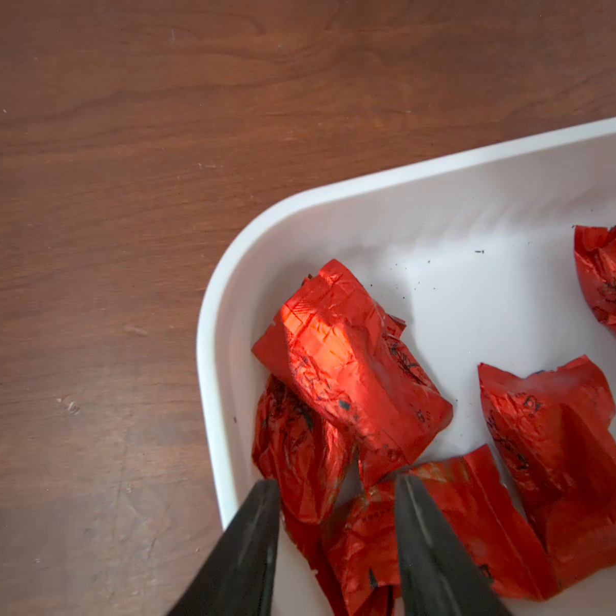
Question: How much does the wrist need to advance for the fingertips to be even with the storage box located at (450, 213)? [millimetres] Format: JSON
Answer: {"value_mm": 100}

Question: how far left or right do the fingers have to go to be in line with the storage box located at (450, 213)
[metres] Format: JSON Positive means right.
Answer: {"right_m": 0.049}

